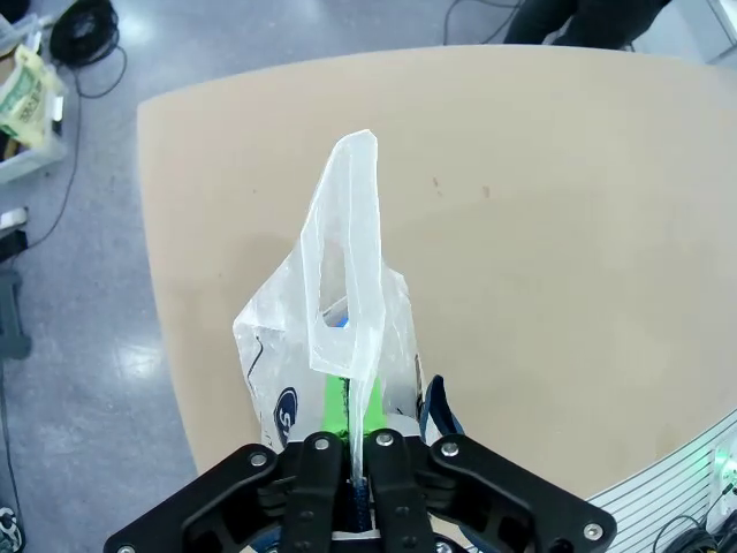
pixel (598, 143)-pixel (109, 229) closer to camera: Pixel (598, 143).
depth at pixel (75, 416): 49 inches.
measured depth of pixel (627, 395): 18 inches.
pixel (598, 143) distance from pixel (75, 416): 69 inches.
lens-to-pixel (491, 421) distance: 17 inches.
